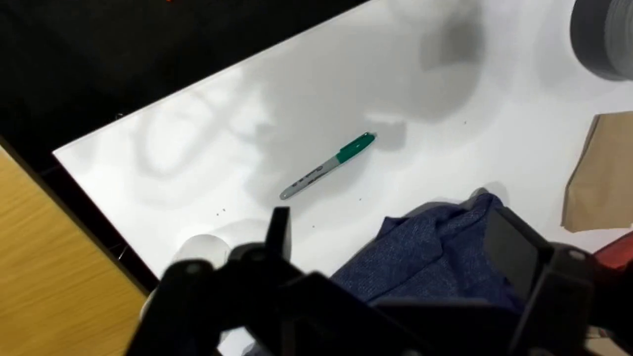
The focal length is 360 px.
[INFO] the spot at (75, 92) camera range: 1.073 m
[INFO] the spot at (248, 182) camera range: 0.440 m
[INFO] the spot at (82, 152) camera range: 0.402 m
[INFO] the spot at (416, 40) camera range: 0.394 m
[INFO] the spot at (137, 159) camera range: 0.413 m
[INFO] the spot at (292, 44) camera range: 0.381 m
